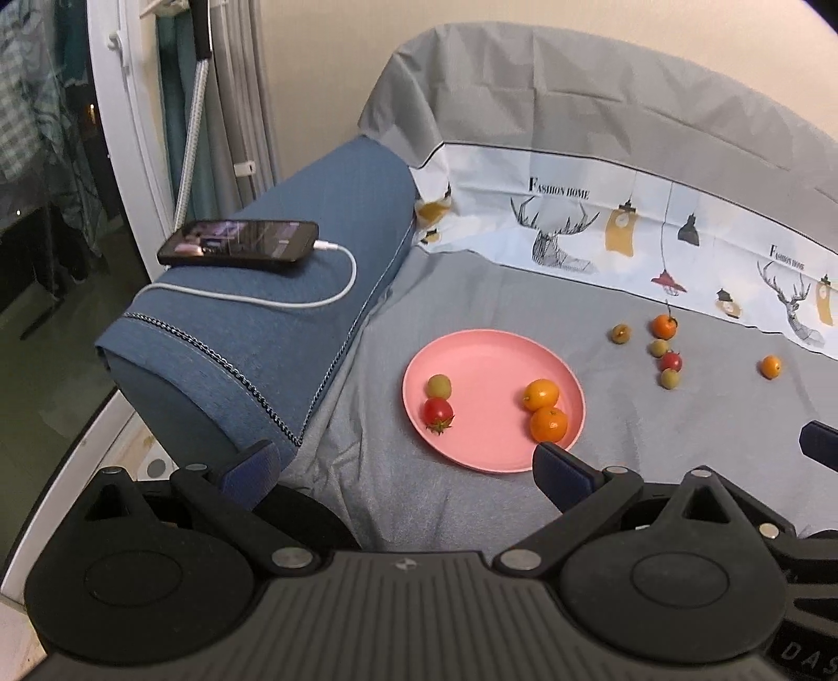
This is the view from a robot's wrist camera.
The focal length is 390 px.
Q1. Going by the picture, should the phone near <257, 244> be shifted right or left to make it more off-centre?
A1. left

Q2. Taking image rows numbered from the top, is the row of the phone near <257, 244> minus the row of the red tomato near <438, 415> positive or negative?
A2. negative

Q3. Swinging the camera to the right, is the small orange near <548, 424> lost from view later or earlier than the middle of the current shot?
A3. later

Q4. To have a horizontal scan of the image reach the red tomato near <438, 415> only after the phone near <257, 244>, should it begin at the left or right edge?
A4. left

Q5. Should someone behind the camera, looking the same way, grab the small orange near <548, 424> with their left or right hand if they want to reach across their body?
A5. left

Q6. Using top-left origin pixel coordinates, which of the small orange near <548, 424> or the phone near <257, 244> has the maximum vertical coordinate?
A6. the small orange

